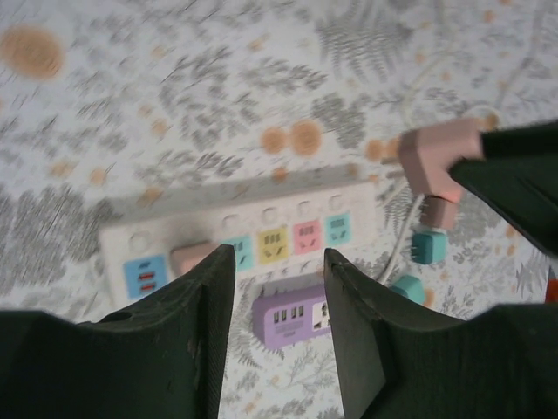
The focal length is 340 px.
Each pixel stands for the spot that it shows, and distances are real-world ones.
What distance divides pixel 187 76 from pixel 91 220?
159mm

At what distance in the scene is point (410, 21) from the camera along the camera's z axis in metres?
0.446

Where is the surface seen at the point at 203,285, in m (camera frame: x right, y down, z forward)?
(-0.021, 0.021, 0.098)

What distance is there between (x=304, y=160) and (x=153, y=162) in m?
0.168

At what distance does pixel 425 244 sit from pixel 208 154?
327 millimetres

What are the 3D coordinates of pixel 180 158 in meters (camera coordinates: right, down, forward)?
(-0.093, -0.050, 0.330)

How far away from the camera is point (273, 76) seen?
36.5 centimetres

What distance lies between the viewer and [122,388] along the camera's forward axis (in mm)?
55

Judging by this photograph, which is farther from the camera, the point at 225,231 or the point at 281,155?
the point at 281,155

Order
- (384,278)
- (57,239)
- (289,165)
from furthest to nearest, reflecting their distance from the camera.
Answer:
(384,278), (289,165), (57,239)

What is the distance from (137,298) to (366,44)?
1.256ft

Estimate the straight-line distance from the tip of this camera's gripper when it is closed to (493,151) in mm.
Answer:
157

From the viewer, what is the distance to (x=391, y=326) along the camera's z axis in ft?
0.204

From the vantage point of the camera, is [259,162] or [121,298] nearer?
[121,298]

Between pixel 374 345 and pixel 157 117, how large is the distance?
11.86 inches

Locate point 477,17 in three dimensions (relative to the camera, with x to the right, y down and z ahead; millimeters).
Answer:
(301, -289, 505)

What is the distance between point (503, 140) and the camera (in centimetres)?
20.6

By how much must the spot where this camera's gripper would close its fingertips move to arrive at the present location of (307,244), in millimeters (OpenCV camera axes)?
(33, 19, 225)

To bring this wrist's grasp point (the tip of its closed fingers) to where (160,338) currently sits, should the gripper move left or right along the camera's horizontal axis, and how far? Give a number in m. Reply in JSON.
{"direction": "left", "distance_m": 0.022}

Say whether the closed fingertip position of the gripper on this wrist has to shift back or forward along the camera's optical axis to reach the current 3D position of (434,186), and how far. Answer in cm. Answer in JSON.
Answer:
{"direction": "forward", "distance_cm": 7.2}

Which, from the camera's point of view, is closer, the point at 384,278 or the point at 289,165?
the point at 289,165

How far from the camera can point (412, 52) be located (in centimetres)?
45.4

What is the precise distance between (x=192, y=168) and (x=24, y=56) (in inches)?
6.17

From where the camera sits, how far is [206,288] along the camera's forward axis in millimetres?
98

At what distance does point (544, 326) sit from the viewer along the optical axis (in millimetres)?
33

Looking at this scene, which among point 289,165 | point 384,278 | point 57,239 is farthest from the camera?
point 384,278

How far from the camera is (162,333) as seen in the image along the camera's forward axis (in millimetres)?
64
